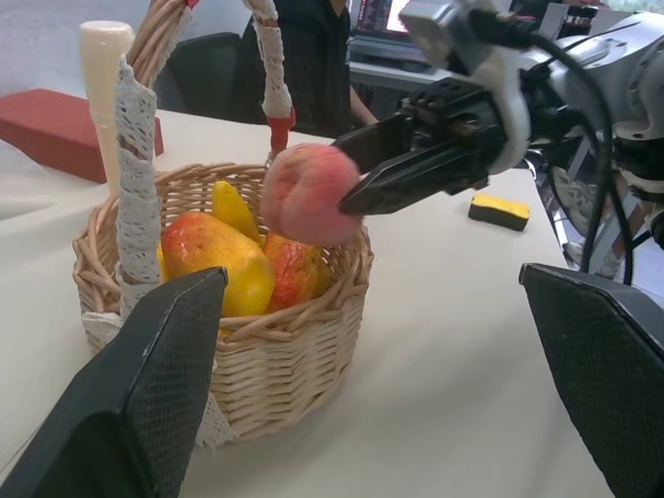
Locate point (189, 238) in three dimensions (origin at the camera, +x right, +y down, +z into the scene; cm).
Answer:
(-9.4, -0.7, 28.5)

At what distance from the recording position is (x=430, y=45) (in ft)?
0.741

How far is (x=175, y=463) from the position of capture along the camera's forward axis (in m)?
0.069

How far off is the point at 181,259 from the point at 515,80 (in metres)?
0.224

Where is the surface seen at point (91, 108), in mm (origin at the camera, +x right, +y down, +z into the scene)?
(-261, -152, 460)

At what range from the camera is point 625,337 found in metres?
0.068

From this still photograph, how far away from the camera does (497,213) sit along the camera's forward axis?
1.774 feet

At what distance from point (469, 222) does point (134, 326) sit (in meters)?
0.533

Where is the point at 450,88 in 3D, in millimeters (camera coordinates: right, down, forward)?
(68, -93, 250)

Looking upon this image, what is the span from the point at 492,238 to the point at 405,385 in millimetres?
273

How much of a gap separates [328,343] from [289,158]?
0.110 metres

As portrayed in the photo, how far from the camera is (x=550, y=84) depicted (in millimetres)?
251

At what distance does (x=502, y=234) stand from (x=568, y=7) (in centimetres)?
102.8

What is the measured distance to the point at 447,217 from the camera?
565 mm

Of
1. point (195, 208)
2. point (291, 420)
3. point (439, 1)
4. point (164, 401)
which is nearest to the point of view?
point (164, 401)

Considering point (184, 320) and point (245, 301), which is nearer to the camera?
point (184, 320)

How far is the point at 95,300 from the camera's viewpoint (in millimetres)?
232

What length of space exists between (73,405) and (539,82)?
274 mm

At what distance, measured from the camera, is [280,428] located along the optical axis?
0.269 m

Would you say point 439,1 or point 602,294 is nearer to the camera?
point 602,294

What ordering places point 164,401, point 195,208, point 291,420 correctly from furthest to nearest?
point 195,208
point 291,420
point 164,401

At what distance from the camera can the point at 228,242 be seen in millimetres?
279

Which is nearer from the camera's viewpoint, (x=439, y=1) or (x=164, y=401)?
(x=164, y=401)
